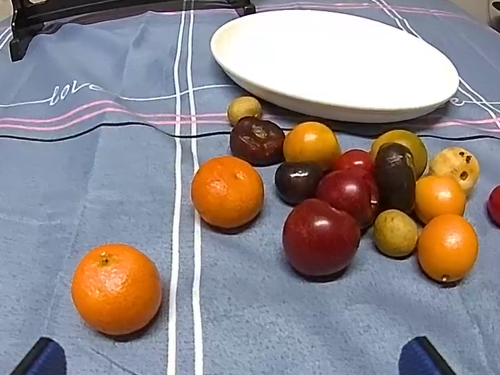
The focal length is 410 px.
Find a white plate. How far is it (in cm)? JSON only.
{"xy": [310, 61], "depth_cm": 40.6}
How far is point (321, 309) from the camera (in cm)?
20.4
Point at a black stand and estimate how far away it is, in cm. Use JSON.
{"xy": [31, 16], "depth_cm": 51.0}
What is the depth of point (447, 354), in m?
0.178
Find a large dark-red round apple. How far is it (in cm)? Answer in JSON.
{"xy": [321, 237], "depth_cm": 20.2}
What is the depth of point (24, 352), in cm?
18.5
